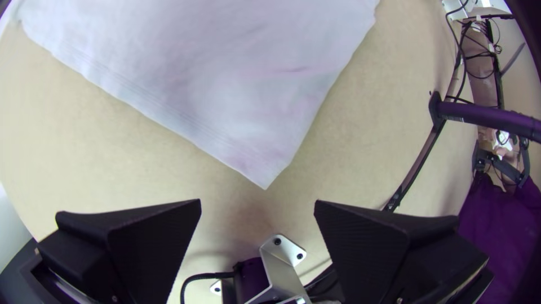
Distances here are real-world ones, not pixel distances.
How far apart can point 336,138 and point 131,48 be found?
0.685 ft

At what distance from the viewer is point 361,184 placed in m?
0.198

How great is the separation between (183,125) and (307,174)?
4.75 inches

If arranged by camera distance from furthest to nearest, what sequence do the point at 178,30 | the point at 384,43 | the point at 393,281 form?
the point at 384,43, the point at 178,30, the point at 393,281

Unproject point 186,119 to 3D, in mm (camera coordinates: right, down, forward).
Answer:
(-58, -28, 149)

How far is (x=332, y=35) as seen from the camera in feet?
0.508

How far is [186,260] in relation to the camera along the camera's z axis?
0.583 ft

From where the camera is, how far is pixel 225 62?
5.69 inches

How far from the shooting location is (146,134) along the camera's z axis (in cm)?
14.4

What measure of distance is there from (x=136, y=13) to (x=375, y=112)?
262 mm

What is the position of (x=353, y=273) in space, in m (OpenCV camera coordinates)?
(0.041, 0.051, 0.065)

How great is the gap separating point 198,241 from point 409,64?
0.336m

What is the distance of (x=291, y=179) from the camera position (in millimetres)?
179

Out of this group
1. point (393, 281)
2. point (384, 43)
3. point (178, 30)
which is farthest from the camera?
point (384, 43)

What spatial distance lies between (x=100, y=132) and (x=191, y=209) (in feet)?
0.417

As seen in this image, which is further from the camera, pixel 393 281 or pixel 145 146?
pixel 145 146

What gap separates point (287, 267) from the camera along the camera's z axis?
18.9cm

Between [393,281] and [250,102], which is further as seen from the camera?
[250,102]

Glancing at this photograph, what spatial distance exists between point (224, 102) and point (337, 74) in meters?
0.110

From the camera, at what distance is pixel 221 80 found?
5.81 inches

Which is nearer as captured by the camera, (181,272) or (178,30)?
(178,30)

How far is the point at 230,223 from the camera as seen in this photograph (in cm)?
17.7

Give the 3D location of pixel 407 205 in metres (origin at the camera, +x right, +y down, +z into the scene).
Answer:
(0.231, 0.079, 0.230)
